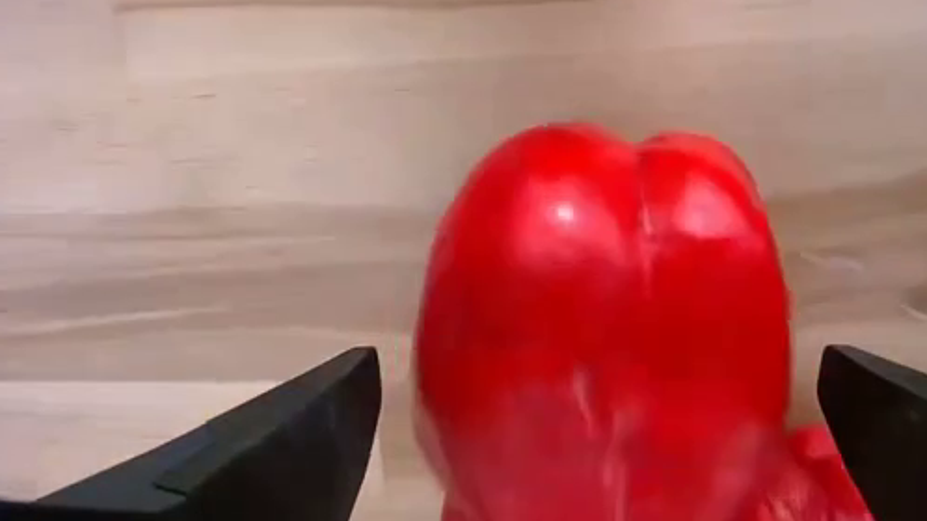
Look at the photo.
Q: distance left right from fingers to the top pepper?
A: 0.1 inches left.
